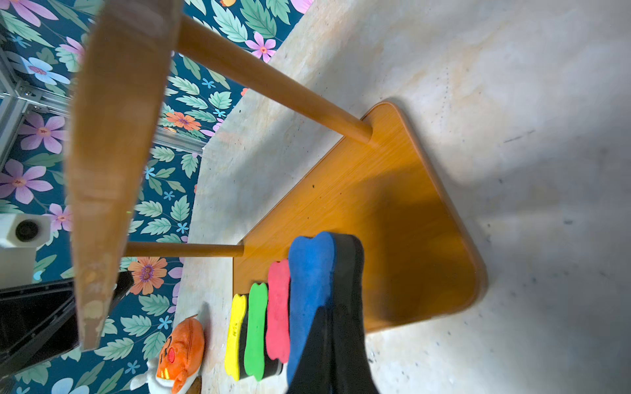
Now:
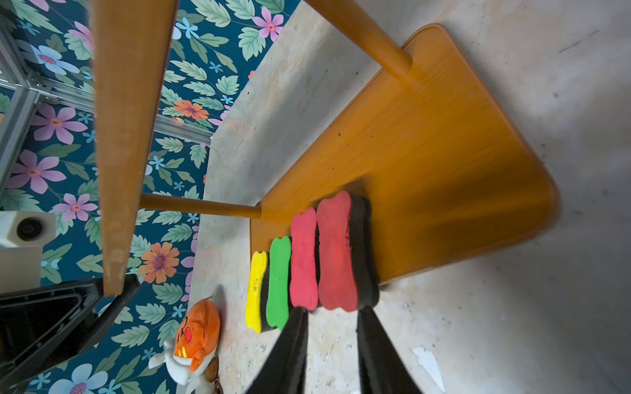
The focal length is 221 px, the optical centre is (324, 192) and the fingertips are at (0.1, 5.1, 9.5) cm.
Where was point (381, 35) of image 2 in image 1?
[340, 115]
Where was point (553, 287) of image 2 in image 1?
[491, 358]
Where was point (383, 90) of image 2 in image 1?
[350, 151]
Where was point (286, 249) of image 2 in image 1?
[263, 296]
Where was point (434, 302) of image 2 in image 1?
[396, 355]
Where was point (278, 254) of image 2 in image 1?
[256, 301]
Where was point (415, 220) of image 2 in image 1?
[374, 280]
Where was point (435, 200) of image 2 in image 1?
[392, 263]
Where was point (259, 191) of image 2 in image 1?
[244, 222]
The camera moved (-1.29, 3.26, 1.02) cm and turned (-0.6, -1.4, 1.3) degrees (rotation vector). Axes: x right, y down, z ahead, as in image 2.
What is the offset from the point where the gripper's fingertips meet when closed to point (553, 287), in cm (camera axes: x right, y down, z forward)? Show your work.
Match in image 1: (491, 358)
Lens distortion: small, but non-square pixels can throw off triangulation
Depth by eye ≈ 9.1 cm
Right of the camera ≈ 9.4 cm
Down from the camera ≈ 3.7 cm
From the fingertips = (right, down, depth) - fingertips = (9.4, 3.7, 9.1) - (0.1, 5.1, 9.5) = (9.3, -1.4, -0.4) cm
If I closed now, would that point be between the fingertips? no
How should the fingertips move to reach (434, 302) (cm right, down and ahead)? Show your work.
Match in image 1: (396, 355)
Lens distortion: small, but non-square pixels can throw off triangulation
Depth by eye ≈ 12.4 cm
Right of the camera ≈ 6.2 cm
Down from the camera ≈ 5.8 cm
From the fingertips = (right, down, depth) - fingertips = (6.2, 5.8, 12.4) - (0.1, 5.1, 9.5) = (6.1, 0.7, 2.9) cm
If I closed now, would that point be between the fingertips? no
